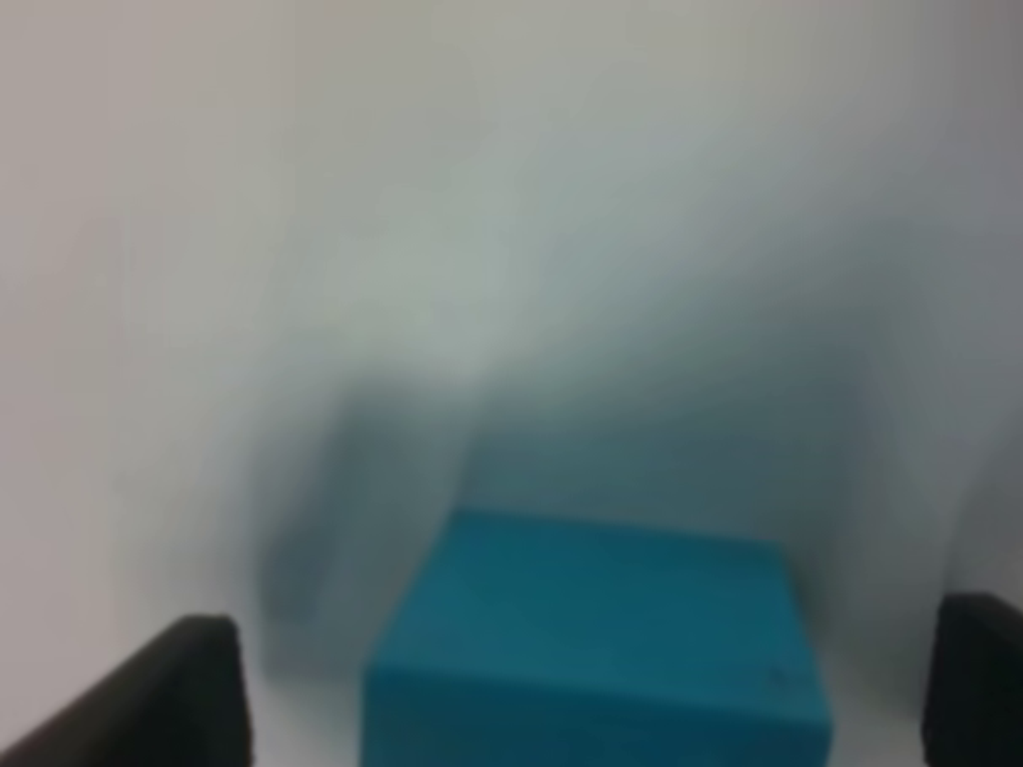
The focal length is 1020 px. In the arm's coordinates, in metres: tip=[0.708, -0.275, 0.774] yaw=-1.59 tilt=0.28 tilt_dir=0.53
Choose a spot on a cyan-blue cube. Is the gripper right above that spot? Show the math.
Cyan-blue cube: pixel (599, 665)
Spot straight below the gripper: (564, 661)
Error right in the image: about 0.006 m
Error up in the image: about 0.012 m
Image right, in the arm's axes = (cos(yaw), sin(yaw)) = (cos(-1.59), sin(-1.59)) = (-0.019, -1.000)
Image up, in the arm's axes = (-sin(yaw), cos(yaw)) = (1.000, -0.019)
Move = error right * image right + error up * image up = 0.006 * (-0.019, -1.000) + 0.012 * (1.000, -0.019) = (0.012, -0.006) m
Goal = tip + move = (0.708, -0.275) + (0.012, -0.006) = (0.720, -0.281) m
Length of the move = sqrt(0.012^2 + (-0.006)^2) = 0.013 m
Lined up (within 0.02 m)? 0.013 < 0.02, so yes
